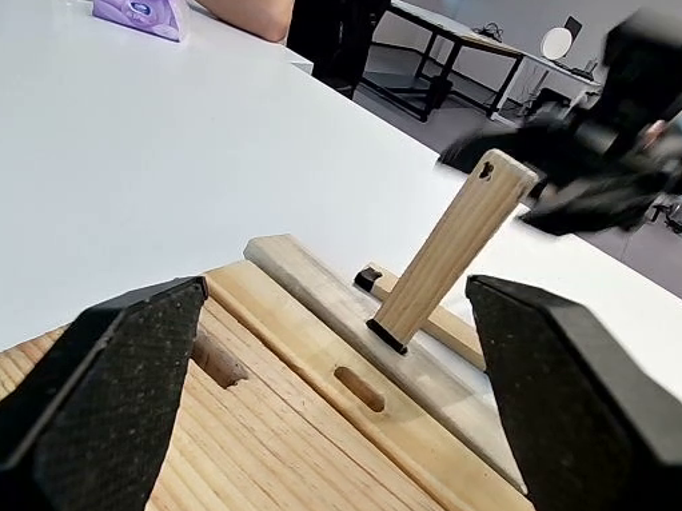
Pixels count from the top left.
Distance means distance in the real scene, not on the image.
Let me check the distance from the point at (114, 350) to the point at (274, 216).
Answer:
About 283 millimeters apart.
Let me check the distance from the point at (473, 464) to the point at (258, 207).
Answer:
About 243 millimeters apart.
Let me check the distance from the point at (134, 362) to the point at (617, 276).
Answer:
About 559 millimeters apart.
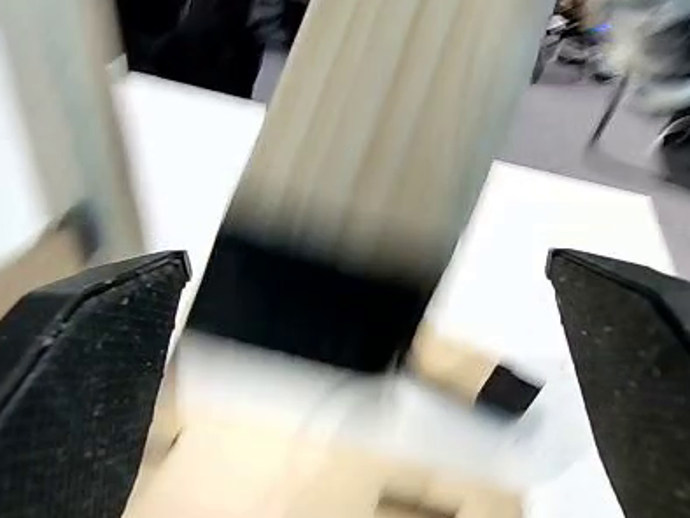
Let me check the distance from the point at (72, 238) to the point at (153, 328).
Answer:
About 134 millimeters apart.
Let me check the distance from the point at (114, 420) to the point at (661, 289).
Answer:
About 77 millimeters apart.
Let me check the distance from the point at (447, 375) to the point at (62, 517).
Answer:
About 297 millimeters apart.
